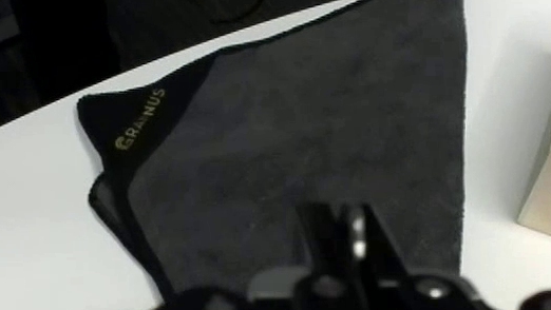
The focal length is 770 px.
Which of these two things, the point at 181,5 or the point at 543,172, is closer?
the point at 543,172

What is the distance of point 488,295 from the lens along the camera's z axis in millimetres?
383

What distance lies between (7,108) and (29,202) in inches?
42.74

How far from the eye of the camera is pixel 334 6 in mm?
511

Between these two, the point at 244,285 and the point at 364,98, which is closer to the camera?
the point at 244,285

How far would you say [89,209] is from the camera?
40.8 centimetres

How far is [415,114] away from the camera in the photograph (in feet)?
1.414

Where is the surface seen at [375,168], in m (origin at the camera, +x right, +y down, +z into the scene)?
(0.051, 0.007, 0.412)

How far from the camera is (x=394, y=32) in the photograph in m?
0.477

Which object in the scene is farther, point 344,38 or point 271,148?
point 344,38

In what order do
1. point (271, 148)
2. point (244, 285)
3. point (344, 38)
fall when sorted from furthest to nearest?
point (344, 38) > point (271, 148) > point (244, 285)

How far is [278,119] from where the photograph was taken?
17.25 inches

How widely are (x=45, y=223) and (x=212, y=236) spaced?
9.2 centimetres

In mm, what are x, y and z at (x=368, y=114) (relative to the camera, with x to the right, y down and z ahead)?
(50, -22, 434)

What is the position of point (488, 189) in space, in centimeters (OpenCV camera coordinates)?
(11.1, 1.8, 42.3)

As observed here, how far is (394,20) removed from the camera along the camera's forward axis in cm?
48.3

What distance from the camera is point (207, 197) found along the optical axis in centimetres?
40.3

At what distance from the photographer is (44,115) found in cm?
45.0

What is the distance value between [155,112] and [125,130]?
0.022m

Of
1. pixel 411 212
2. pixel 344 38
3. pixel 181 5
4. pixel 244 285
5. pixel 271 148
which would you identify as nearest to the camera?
pixel 244 285

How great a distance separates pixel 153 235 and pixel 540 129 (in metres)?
0.223

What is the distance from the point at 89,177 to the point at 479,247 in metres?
0.208

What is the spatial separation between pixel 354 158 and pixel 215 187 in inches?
2.94
